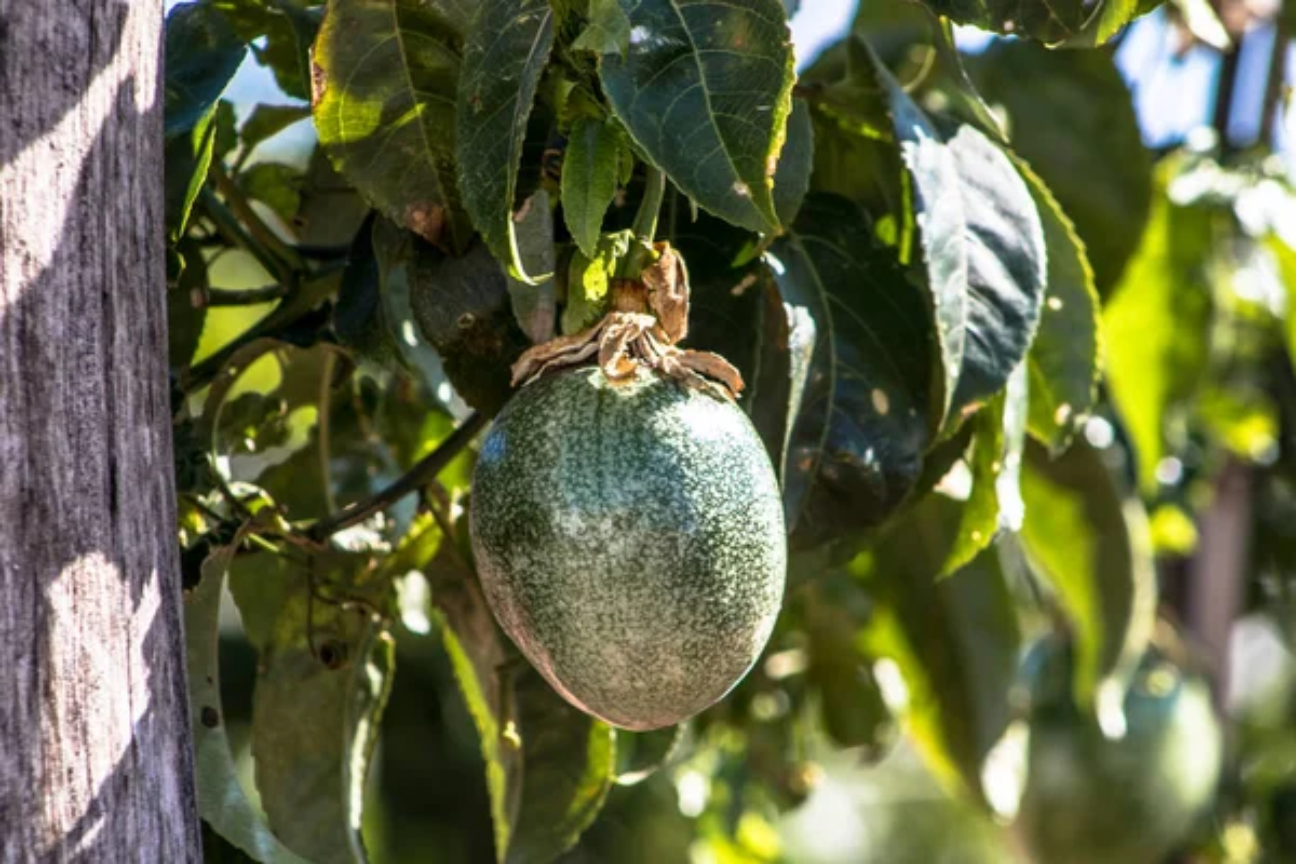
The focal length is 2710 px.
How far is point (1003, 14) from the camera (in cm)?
54.6
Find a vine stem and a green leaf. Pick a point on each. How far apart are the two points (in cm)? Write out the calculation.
Vine stem: at (402, 482), depth ≈ 59.8 cm
Green leaf: at (968, 247), depth ≈ 59.1 cm
Difference in the image plane ≈ 13.4 cm
Depth difference = 59.8 - 59.1 = 0.7 cm
Straight-line distance = √(difference in the image plane² + depth difference²) = √(13.4² + 0.7²) = 13.4 cm
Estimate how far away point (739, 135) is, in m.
0.502
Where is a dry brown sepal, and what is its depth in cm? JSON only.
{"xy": [638, 335], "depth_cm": 51.6}
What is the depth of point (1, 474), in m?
0.461
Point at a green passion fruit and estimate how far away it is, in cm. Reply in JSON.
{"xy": [631, 541], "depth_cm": 48.7}
